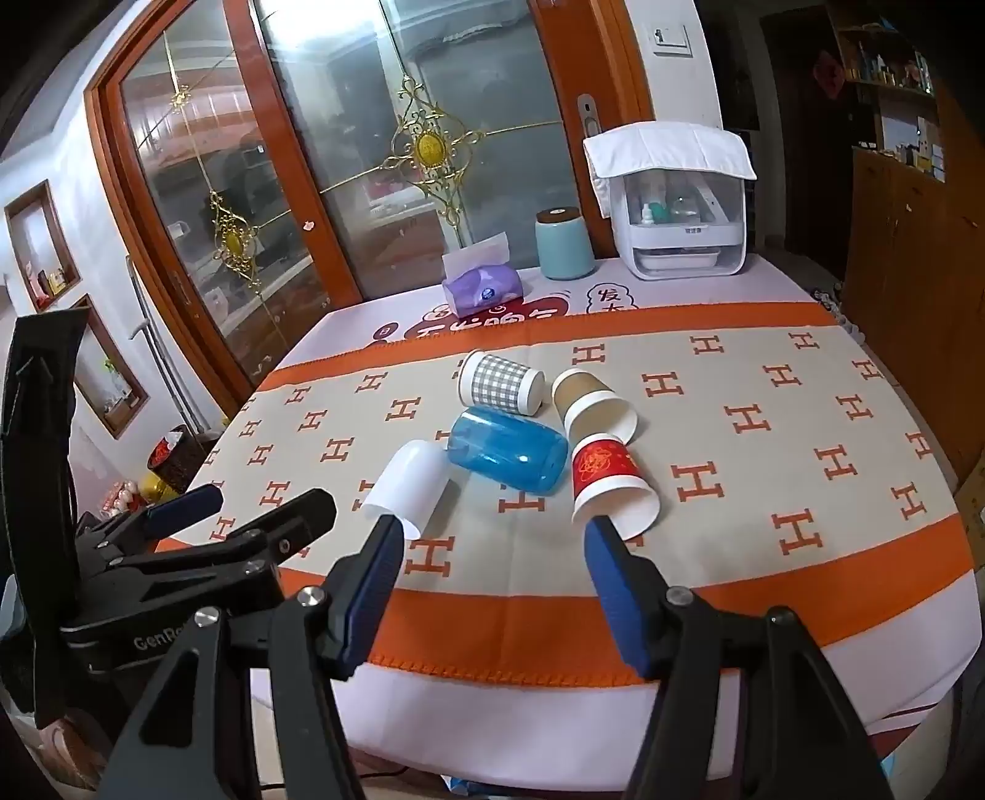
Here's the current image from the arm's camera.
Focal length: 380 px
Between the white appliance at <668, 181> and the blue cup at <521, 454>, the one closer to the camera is the blue cup.
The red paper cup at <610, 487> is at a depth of 27 cm.
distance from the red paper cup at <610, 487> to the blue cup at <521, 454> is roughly 10 cm
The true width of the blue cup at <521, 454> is 6 cm.
